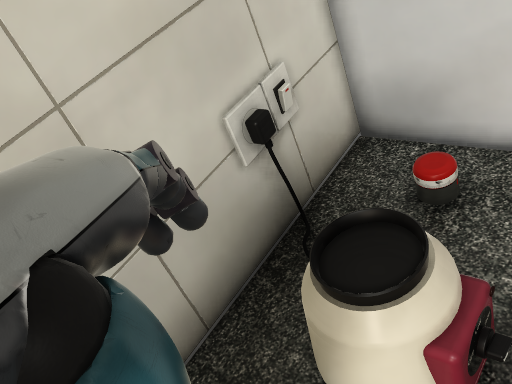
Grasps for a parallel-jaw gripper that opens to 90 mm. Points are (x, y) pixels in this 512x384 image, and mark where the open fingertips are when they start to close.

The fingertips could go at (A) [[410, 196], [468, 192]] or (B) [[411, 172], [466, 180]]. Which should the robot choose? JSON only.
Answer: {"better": "B", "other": "slips"}

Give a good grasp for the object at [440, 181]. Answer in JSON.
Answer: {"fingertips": [[407, 182], [466, 174]]}

